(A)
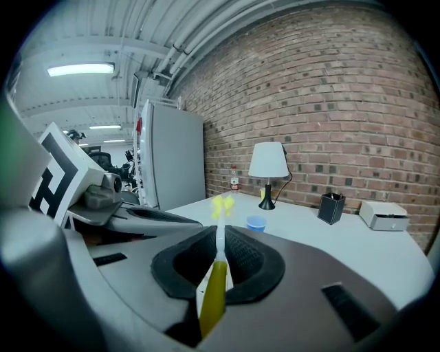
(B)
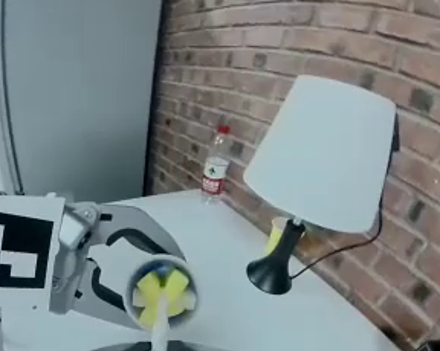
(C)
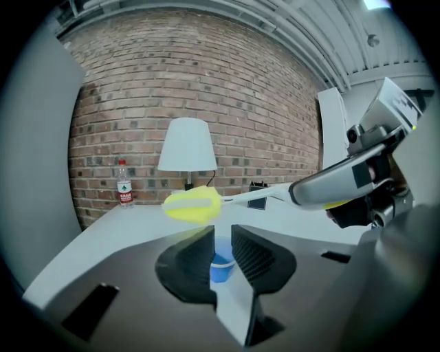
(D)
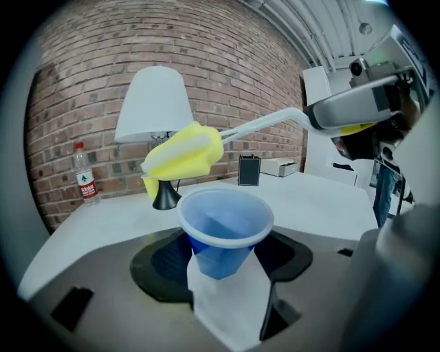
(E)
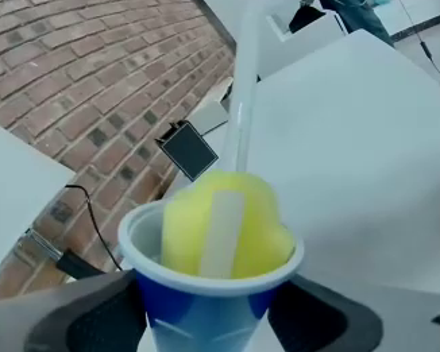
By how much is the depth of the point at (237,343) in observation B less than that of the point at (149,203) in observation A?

20.0 inches

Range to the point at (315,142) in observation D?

34.8 inches

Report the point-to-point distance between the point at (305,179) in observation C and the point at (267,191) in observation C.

1.7 inches

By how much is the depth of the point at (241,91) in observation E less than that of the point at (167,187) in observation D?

8.1 inches

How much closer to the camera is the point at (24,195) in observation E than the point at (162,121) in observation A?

22.4 inches

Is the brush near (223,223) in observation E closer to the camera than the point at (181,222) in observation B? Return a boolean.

true

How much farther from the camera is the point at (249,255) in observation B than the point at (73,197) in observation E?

5.3 inches

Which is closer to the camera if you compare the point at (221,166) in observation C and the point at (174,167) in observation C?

the point at (174,167) in observation C

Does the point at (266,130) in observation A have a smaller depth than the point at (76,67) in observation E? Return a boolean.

false

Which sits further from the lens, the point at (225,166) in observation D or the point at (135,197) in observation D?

the point at (225,166) in observation D

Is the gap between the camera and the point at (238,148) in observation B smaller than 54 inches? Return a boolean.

true

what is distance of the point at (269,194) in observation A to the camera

21.8 inches

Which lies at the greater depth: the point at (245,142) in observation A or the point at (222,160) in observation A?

the point at (222,160) in observation A

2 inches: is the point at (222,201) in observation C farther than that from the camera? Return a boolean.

true

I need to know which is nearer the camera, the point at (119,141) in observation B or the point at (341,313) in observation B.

the point at (341,313) in observation B

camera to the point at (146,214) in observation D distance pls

9.2 inches

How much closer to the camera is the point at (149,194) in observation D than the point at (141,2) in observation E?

13.7 inches

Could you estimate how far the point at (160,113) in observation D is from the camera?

6.3 inches

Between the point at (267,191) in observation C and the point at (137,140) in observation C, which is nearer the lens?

the point at (267,191) in observation C

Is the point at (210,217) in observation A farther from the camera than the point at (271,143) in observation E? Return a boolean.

true

